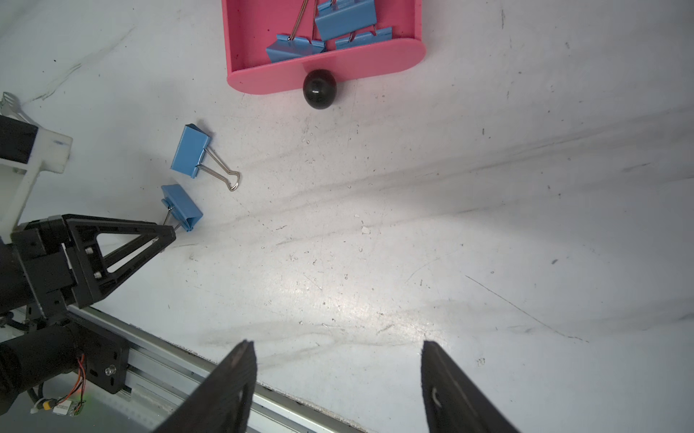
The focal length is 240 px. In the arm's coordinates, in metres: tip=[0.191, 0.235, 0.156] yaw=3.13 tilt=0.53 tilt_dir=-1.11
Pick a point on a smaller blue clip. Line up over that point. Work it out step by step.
Smaller blue clip: pixel (285, 48)
Spot straight below the gripper: (378, 275)
Gap right in the picture ≈ -0.084 m
Gap up in the picture ≈ 0.197 m
Picture right, in the arm's axes = (cos(yaw), sin(yaw)) = (cos(3.13), sin(3.13)) = (-1.000, 0.012)
Picture up, in the arm's axes = (-sin(yaw), cos(yaw)) = (-0.012, -1.000)
Move = gap right * picture right + gap up * picture up = -0.084 * (-1.000, 0.012) + 0.197 * (-0.012, -1.000) = (0.082, -0.198) m
New position = tip + move = (0.191, 0.235) + (0.082, -0.198) = (0.273, 0.037) m
Distance to move = sqrt(0.082^2 + (-0.198)^2) = 0.214 m
Lined up before moving (within 0.02 m)? 0.214 >= 0.02, so no
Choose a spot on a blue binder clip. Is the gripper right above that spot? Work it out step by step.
Blue binder clip: pixel (193, 145)
Spot straight below the gripper: (378, 275)
Gap right in the picture ≈ -0.198 m
Gap up in the picture ≈ 0.124 m
Picture right, in the arm's axes = (cos(yaw), sin(yaw)) = (cos(3.13), sin(3.13)) = (-1.000, 0.012)
Picture up, in the arm's axes = (-sin(yaw), cos(yaw)) = (-0.012, -1.000)
Move = gap right * picture right + gap up * picture up = -0.198 * (-1.000, 0.012) + 0.124 * (-0.012, -1.000) = (0.197, -0.126) m
New position = tip + move = (0.191, 0.235) + (0.197, -0.126) = (0.388, 0.109) m
Distance to move = sqrt(0.197^2 + (-0.126)^2) = 0.234 m
Lined up (within 0.02 m)? 0.234 >= 0.02, so no
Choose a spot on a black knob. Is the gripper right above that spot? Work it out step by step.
Black knob: pixel (319, 83)
Spot straight below the gripper: (378, 275)
Gap right in the picture ≈ -0.047 m
Gap up in the picture ≈ 0.157 m
Picture right, in the arm's axes = (cos(yaw), sin(yaw)) = (cos(3.13), sin(3.13)) = (-1.000, 0.012)
Picture up, in the arm's axes = (-sin(yaw), cos(yaw)) = (-0.012, -1.000)
Move = gap right * picture right + gap up * picture up = -0.047 * (-1.000, 0.012) + 0.157 * (-0.012, -1.000) = (0.045, -0.158) m
New position = tip + move = (0.191, 0.235) + (0.045, -0.158) = (0.236, 0.077) m
Distance to move = sqrt(0.045^2 + (-0.158)^2) = 0.164 m
Lined up (within 0.02 m)? 0.164 >= 0.02, so no
